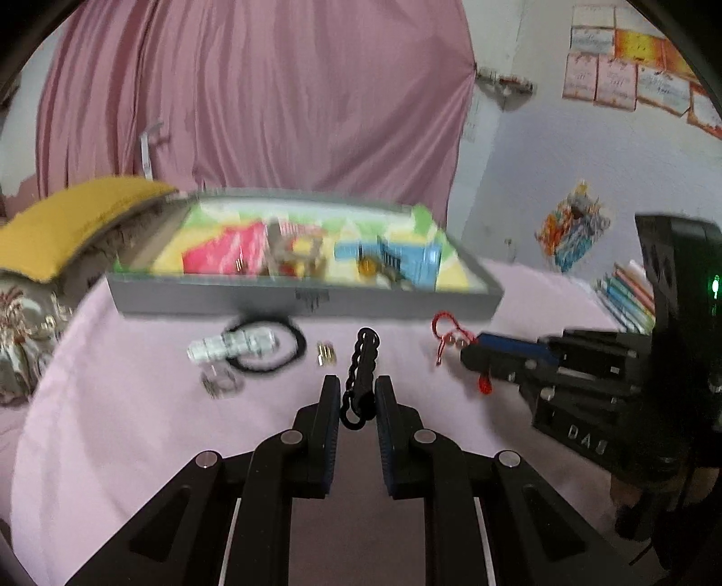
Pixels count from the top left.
Which is farther away in this picture, the spot at pixel <263, 403> or the spot at pixel <213, 225>?

the spot at pixel <213, 225>

Say the depth of the point located at <326, 354>. A rough figure will do.

18 cm

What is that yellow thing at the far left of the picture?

It looks like a yellow cushion or padded seat.

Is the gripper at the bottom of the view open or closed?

Its two fingers are apart, so it is open at least partway.

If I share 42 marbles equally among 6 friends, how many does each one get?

Each friend gets 7 marbles.

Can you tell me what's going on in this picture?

Two black grippers reach over a pink-covered table holding small accessories and a grey tray with colourful contents, in front of a pink curtain.

